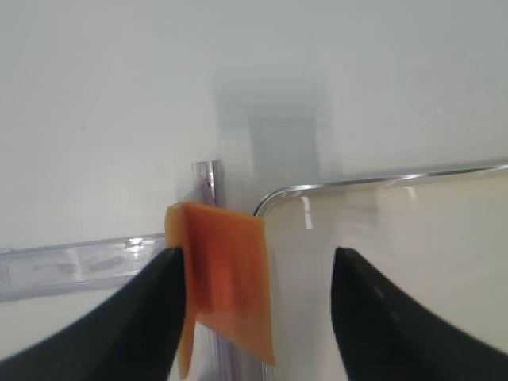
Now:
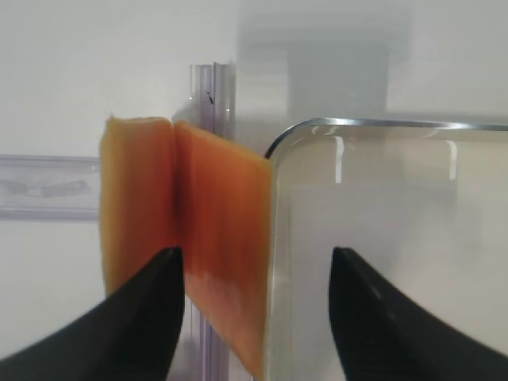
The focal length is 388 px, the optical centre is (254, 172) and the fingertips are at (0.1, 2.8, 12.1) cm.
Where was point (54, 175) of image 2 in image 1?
[98, 255]
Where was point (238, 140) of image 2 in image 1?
[231, 210]
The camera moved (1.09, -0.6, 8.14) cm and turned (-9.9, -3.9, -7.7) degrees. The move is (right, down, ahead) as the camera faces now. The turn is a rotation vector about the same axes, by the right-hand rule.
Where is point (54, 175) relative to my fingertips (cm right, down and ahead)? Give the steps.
Match in image 1: (98, 255)
Lens distortion: small
Corrected for the turn = (98, 255) rotated by (9.9, 3.9, 7.7) degrees = (125, 167)
Disparity in x = 125 − 54 = 71 px
Pixels from centre = 125 − 254 = -129 px
Depth = (focal length × move right − pixels from centre × move ahead) ÷ disparity = (388 × 1.09 − (-129) × 8.14) ÷ 71 = (422.92 − (-1050.06)) ÷ 71 = 1472.98 ÷ 71 = 20.7 cm
Right of the camera = (x − centre x) × depth ÷ focal length = (54 − 254) × 20.7 ÷ 388 = -10.7 cm
Down from the camera = (y − centre y) × depth ÷ focal length = (175 − 172) × 20.7 ÷ 388 = 0.2 cm
Offset = (right, down, depth) − fingertips = (-10.7, 0.2, 20.7) − (0.1, 2.8, 12.1) = (-10.8, -2.6, 8.6) cm
Between the fingers? no
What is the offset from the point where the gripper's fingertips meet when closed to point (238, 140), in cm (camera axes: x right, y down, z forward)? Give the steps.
Match in image 1: (231, 210)
Lens distortion: small
Corrected for the turn = (231, 210) rotated by (9.9, 3.9, 7.7) degrees = (257, 141)
Disparity in x = 257 − 238 = 19 px
Pixels from centre = 257 − 254 = 3 px
Depth = (focal length × move right − pixels from centre × move ahead) ÷ disparity = (388 × 1.09 − 3 × 8.14) ÷ 19 = (422.92 − 24.42) ÷ 19 = 398.5 ÷ 19 = 21.0 cm
Right of the camera = (x − centre x) × depth ÷ focal length = (238 − 254) × 21.0 ÷ 388 = -0.9 cm
Down from the camera = (y − centre y) × depth ÷ focal length = (140 − 172) × 21.0 ÷ 388 = -1.7 cm
Offset = (right, down, depth) − fingertips = (-0.9, -1.7, 21.0) − (0.1, 2.8, 12.1) = (-1.0, -4.5, 8.9) cm
Between the fingers? no
